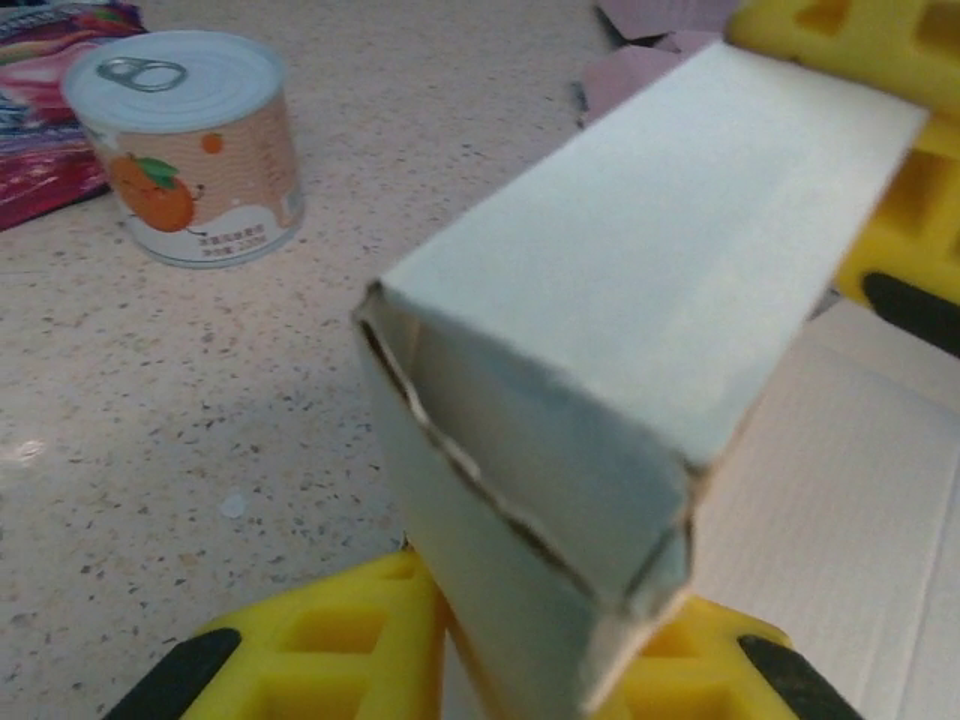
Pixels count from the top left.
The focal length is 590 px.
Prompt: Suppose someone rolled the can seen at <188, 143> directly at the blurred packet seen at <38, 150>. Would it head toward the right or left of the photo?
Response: left

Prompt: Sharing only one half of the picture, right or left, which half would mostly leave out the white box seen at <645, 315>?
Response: left

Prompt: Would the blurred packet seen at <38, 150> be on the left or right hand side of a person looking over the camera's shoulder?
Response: left

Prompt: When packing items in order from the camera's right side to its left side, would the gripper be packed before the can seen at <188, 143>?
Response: yes

